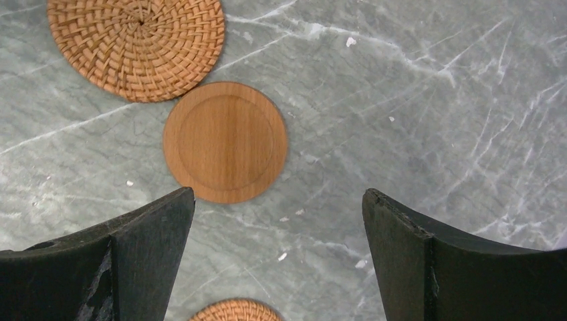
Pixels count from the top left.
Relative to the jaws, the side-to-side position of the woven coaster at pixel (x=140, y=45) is 0.094 m left.
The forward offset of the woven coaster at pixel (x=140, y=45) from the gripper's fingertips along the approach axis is 0.101 m.
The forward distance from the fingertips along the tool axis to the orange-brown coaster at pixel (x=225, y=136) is 0.070 m.
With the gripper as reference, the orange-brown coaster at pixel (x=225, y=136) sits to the left.
